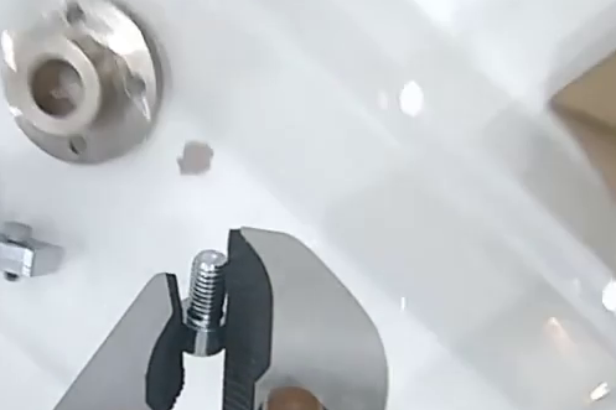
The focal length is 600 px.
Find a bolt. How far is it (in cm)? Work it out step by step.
Pixel: (203, 327)
Edge pixels: (202, 356), (205, 249)
Apparent size = sqrt((205 - 202)^2 + (356 - 249)^2) = 107 px
Actual size: about 2.1 cm
Depth = focal length * actual size / apparent size = 600 * 2.1 / 107 = 11.8 cm
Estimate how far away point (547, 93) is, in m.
0.19
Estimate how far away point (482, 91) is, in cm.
18.9
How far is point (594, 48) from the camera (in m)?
0.18
